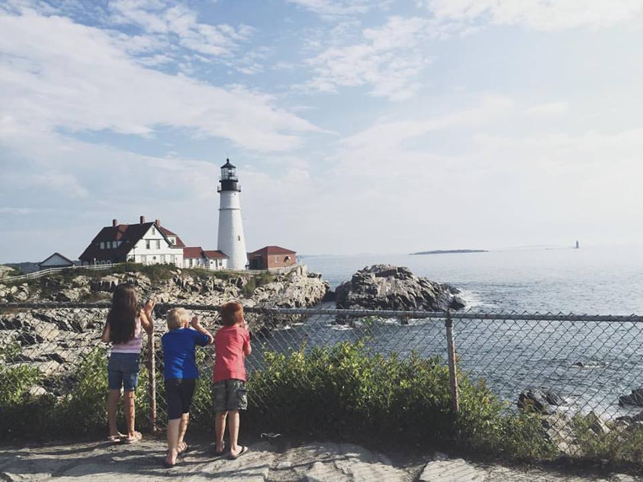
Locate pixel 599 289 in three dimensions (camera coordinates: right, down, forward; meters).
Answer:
(40.61, 7.09, 70.56)

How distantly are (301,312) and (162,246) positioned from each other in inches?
2277

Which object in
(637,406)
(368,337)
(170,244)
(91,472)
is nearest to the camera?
(91,472)

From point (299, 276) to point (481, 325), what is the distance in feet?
115

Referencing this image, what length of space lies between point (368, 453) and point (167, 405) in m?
2.38

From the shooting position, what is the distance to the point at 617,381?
20.2 m

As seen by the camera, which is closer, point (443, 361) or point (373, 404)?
point (373, 404)

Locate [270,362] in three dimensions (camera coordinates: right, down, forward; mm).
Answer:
(-643, 1545, 6145)

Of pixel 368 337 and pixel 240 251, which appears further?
pixel 240 251

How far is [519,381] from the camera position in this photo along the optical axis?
63.7ft

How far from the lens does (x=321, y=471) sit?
4.82m

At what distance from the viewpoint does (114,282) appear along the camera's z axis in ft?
145

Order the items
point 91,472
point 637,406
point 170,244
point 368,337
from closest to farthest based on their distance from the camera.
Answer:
point 91,472
point 368,337
point 637,406
point 170,244

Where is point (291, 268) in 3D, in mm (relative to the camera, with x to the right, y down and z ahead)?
(-4257, 3970, 69062)

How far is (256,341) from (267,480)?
23910mm

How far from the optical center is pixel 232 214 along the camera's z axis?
66.6 m

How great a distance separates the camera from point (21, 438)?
602 cm

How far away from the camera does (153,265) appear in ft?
171

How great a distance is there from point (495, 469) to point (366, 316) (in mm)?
2301

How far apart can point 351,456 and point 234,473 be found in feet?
4.02

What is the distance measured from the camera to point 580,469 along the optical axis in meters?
4.78

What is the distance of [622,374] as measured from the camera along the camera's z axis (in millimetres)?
21391

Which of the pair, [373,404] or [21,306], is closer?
[373,404]
